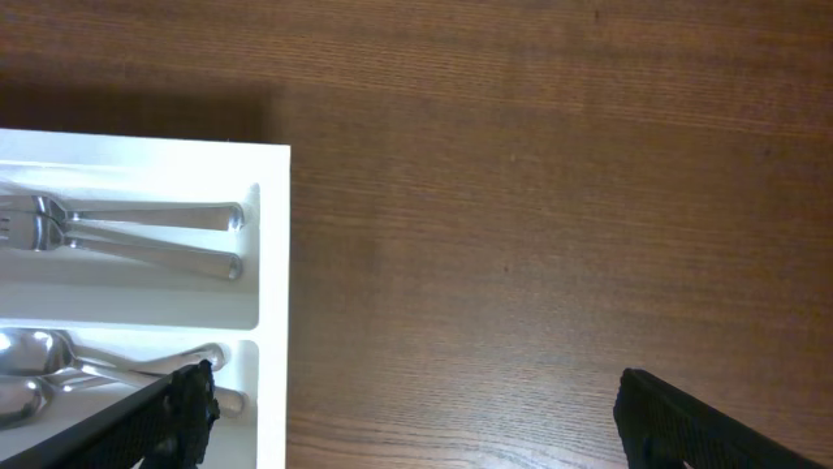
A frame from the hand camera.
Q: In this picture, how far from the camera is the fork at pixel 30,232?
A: 29.6 centimeters
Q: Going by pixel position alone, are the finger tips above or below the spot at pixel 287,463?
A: above
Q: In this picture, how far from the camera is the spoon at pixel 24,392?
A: 30.1 centimeters
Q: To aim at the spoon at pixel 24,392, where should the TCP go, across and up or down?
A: 28.1 centimeters left; 15.9 centimeters down
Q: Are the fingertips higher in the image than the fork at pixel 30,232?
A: no
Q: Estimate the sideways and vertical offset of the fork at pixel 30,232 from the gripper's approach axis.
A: 27.2 centimeters left; 5.2 centimeters down
